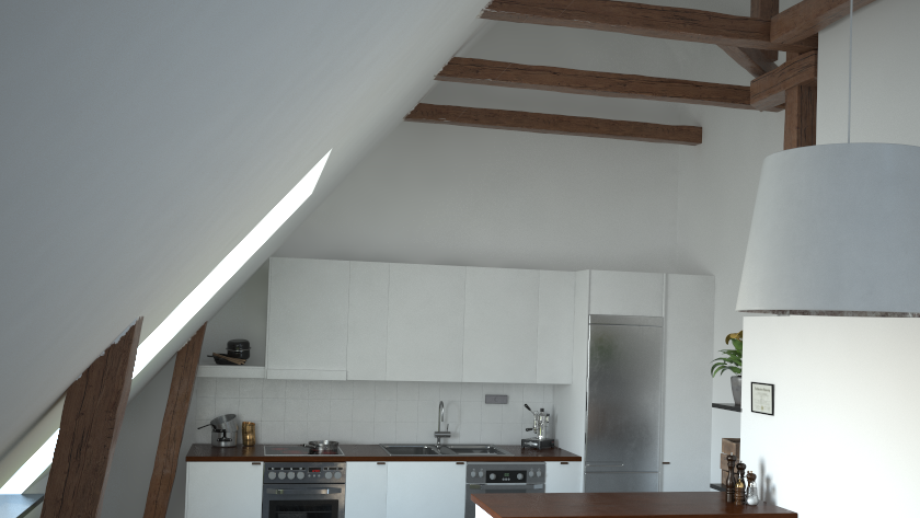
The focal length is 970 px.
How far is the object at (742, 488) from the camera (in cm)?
556.9
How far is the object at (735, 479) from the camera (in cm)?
565.4
